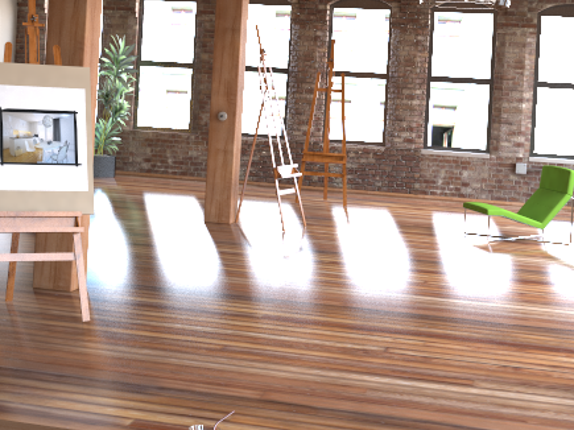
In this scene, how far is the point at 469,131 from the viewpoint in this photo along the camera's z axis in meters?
16.8

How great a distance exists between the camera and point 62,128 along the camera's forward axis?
7.31m

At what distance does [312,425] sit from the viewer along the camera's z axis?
5434 millimetres

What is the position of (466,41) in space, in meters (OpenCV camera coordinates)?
(2.57, -2.48, 16.68)

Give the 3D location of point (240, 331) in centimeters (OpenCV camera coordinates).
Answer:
(-29, 71, 727)

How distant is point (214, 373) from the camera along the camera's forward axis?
6.22 meters

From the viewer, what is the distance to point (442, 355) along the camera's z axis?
701 centimetres

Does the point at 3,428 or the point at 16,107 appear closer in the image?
the point at 3,428

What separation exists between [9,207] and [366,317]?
2.49 m

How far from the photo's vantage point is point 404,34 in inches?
656

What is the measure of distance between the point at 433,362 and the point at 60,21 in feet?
11.3

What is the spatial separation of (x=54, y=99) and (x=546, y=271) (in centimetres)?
514

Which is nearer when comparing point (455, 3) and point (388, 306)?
point (388, 306)

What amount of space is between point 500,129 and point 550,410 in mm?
10915

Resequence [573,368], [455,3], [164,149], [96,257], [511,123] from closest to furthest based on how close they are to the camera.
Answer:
[573,368] < [96,257] < [455,3] < [511,123] < [164,149]

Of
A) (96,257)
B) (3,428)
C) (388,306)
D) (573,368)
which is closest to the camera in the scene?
(3,428)

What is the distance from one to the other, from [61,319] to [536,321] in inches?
128

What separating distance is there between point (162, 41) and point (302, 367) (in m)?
11.8

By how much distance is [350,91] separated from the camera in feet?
56.0

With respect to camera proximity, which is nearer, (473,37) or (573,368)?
(573,368)

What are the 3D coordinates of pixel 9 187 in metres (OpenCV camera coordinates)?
(-1.69, -0.16, 7.10)

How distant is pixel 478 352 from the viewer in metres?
7.14

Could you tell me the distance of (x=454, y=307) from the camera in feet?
28.0
